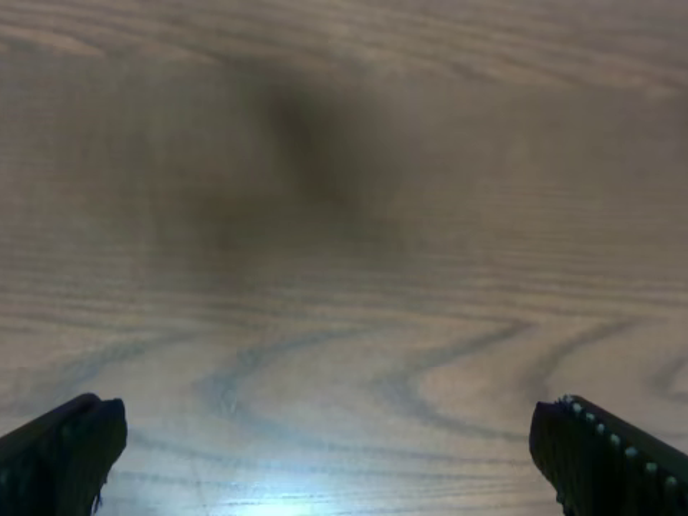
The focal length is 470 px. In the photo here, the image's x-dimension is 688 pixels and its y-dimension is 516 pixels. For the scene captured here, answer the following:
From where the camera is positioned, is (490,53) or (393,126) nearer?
(393,126)

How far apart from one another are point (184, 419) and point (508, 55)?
0.343 metres

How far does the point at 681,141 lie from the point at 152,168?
1.303 feet

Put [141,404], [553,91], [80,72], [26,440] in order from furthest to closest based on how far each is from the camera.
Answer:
[553,91]
[80,72]
[141,404]
[26,440]

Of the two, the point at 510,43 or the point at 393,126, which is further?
the point at 510,43

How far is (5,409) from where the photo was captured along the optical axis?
25.3 centimetres

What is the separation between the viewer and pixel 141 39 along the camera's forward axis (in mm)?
307

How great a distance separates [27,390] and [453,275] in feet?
0.877

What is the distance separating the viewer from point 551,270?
33.0 cm

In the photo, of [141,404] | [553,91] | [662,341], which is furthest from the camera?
[553,91]

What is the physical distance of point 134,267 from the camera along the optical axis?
0.917ft

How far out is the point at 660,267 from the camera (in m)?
0.346

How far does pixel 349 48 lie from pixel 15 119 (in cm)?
22.4

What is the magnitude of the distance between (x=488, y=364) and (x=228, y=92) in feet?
0.822

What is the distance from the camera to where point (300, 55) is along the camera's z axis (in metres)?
0.325

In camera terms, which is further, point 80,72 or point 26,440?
point 80,72

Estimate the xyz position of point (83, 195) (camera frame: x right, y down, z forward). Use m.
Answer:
(-0.161, -0.038, 0.282)

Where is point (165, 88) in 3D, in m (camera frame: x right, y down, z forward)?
(-0.118, -0.112, 0.304)

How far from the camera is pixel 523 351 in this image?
1.032ft

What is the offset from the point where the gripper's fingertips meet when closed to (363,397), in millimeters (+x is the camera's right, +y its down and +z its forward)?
(15, 53, 195)

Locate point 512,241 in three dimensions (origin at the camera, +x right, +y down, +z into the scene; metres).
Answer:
(0.117, -0.012, 0.328)

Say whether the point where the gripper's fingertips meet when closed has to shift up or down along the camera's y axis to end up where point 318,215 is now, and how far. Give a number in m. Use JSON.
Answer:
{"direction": "up", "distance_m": 0.062}

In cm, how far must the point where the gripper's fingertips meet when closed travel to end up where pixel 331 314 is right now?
20.1

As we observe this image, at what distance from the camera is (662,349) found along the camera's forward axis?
1.096 ft

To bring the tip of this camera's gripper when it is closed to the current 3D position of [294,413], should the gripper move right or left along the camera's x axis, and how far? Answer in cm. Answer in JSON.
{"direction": "left", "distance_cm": 2.7}

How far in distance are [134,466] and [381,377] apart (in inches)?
6.06

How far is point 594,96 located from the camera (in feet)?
1.194
